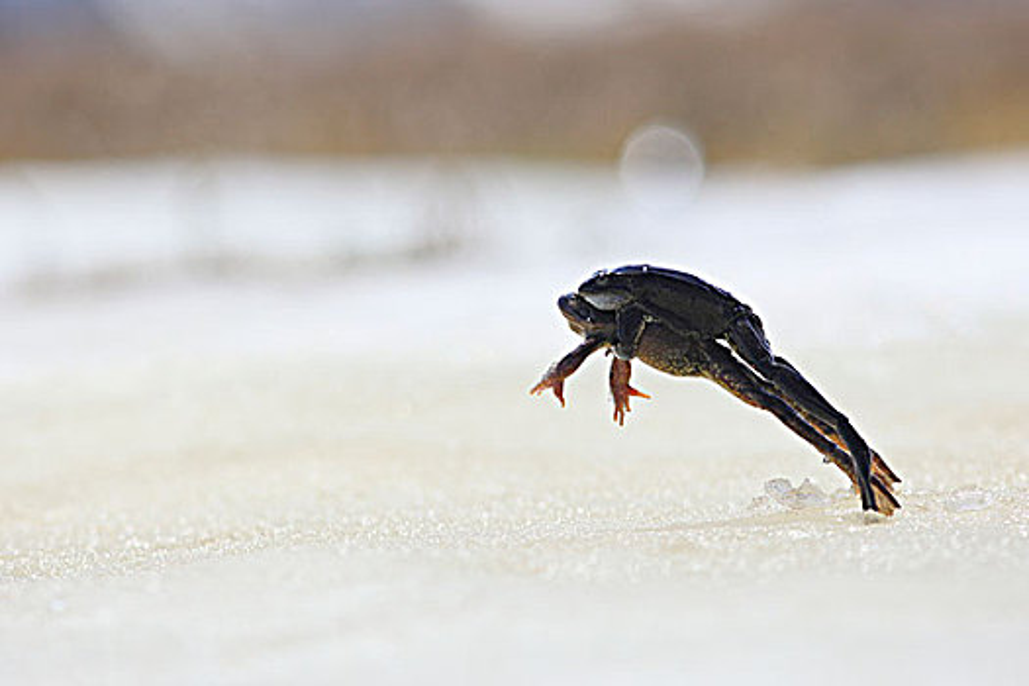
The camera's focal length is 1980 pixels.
the pair of frog estimated length (centimetres): 14.0
